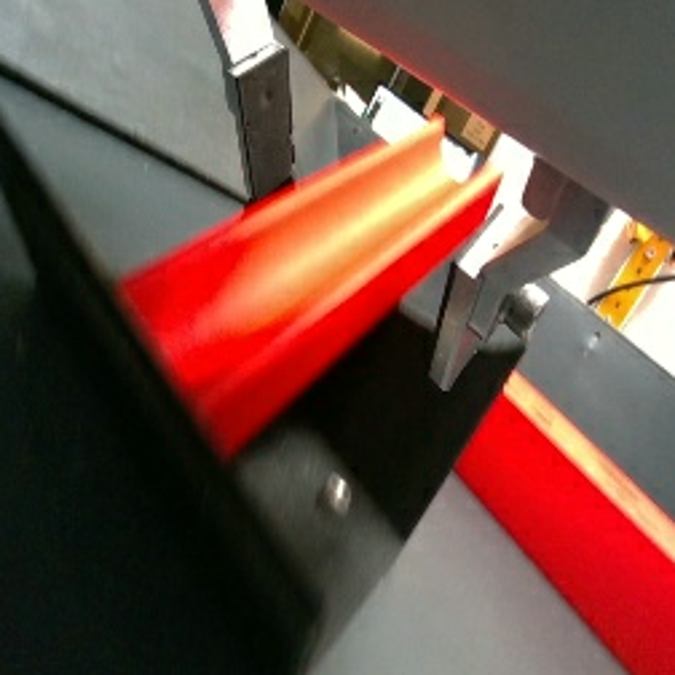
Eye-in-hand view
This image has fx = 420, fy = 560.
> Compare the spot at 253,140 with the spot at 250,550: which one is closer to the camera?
The spot at 250,550.
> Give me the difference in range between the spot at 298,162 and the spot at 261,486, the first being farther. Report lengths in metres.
About 0.415 m.
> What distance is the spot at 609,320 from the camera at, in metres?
About 0.549 m.
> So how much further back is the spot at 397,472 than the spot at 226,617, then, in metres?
About 0.060 m.
